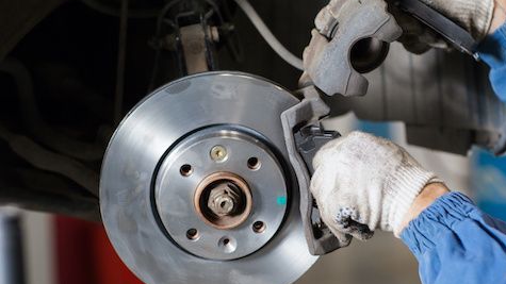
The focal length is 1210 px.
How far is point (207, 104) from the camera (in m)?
1.389
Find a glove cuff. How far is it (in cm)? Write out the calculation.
Position in the image: (405, 194)
Edges: (386, 229), (419, 167)
Apparent span = sqrt((419 - 386)**2 + (229 - 167)**2) = 70 px
Physical span ~ 8.0 cm
Distance = focal length * physical span / apparent span = 1210 * 8.0 / 70 = 138.3 cm
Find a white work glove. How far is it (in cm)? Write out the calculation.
Position in the image: (365, 185)
Edges: (311, 190), (439, 180)
Apparent span = sqrt((439 - 311)**2 + (190 - 180)**2) = 128 px
Physical span ~ 14.7 cm
Distance = focal length * physical span / apparent span = 1210 * 14.7 / 128 = 139.0 cm
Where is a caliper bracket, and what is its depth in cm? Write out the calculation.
Position in the image: (303, 165)
Edges: (303, 90), (317, 254)
Apparent span = sqrt((317 - 303)**2 + (254 - 90)**2) = 165 px
Physical span ~ 19.1 cm
Distance = focal length * physical span / apparent span = 1210 * 19.1 / 165 = 140.1 cm
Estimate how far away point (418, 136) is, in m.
1.956
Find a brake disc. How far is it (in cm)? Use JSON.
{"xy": [207, 191], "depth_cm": 139.6}
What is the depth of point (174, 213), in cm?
140.0
